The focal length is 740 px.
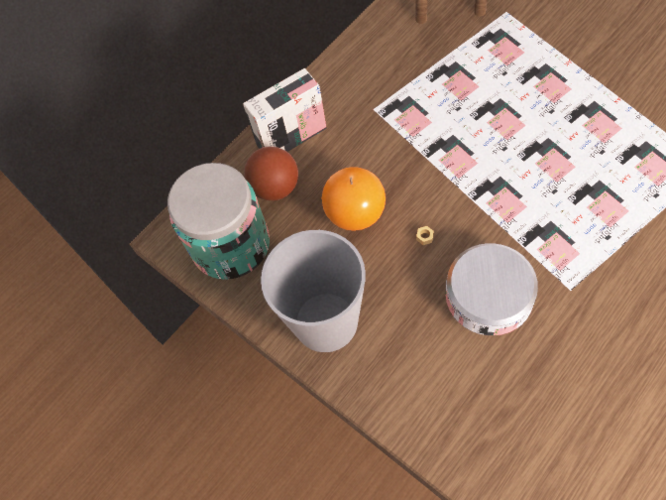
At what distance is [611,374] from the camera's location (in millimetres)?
679

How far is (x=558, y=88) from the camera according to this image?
82.5 cm

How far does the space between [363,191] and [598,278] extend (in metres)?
0.25

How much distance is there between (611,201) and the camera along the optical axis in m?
0.76

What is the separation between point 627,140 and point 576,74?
0.10 meters

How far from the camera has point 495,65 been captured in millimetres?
847

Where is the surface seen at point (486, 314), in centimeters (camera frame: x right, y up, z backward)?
(14.1, -6.0, -67.9)

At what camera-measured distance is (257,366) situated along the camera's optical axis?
1.65 metres

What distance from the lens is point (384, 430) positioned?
0.68 m

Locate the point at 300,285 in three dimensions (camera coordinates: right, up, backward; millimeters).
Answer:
(-31, -34, -709)

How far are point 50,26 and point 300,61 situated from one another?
606mm

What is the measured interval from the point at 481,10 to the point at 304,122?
264 millimetres

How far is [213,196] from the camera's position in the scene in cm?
68.6

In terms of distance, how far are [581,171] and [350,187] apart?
25.2 centimetres

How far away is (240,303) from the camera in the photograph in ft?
2.45

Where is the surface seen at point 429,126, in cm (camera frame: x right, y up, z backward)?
(10.7, 13.7, -81.9)

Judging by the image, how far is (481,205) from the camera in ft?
2.52

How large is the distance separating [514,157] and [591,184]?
0.275ft
